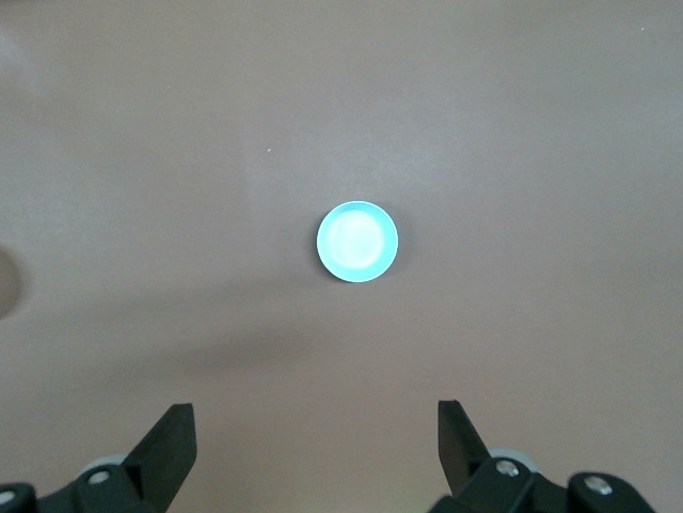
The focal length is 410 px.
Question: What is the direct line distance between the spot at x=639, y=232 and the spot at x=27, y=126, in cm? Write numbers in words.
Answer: Ninety-seven centimetres

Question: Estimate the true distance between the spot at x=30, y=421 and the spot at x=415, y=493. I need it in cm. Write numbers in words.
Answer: Sixty-four centimetres

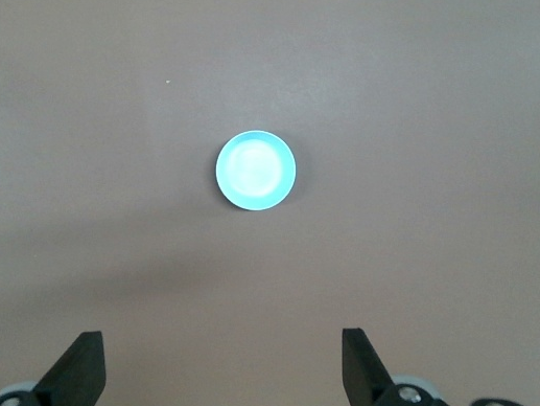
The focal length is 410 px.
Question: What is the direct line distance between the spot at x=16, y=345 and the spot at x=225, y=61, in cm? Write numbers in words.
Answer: Fifty-eight centimetres

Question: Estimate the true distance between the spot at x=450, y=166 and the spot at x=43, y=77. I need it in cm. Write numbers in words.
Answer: Sixty-seven centimetres

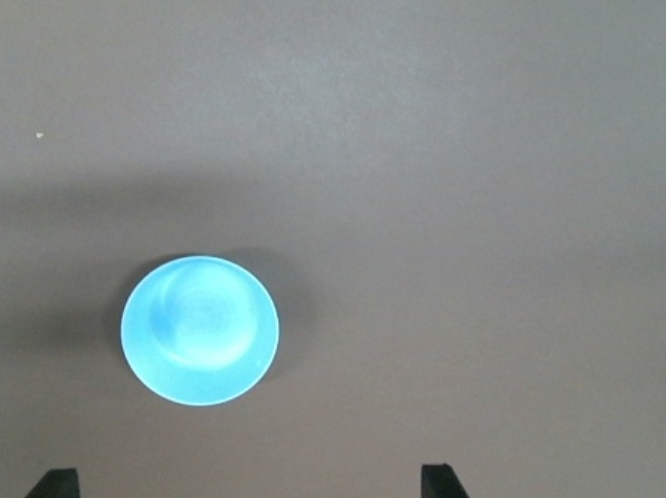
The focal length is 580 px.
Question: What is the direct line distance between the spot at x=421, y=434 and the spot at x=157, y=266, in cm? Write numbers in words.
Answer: Twenty-eight centimetres

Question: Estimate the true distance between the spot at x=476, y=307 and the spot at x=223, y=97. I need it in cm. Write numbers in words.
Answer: Twenty-eight centimetres

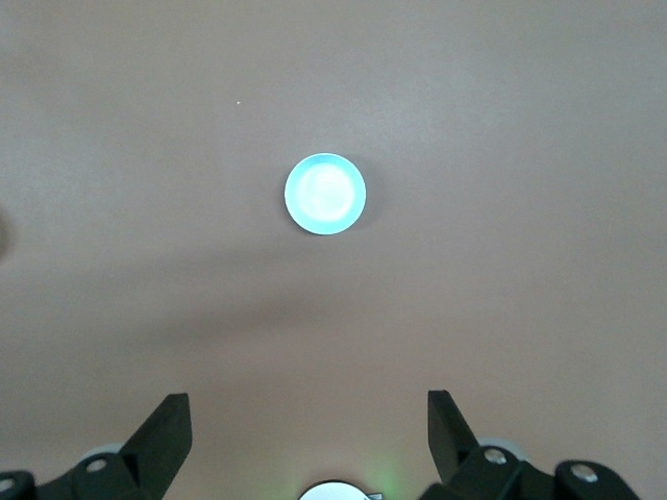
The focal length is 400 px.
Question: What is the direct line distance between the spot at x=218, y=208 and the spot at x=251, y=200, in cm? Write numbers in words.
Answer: Six centimetres

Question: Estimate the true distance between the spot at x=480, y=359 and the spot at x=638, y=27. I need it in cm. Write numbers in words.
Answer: Fifty-seven centimetres

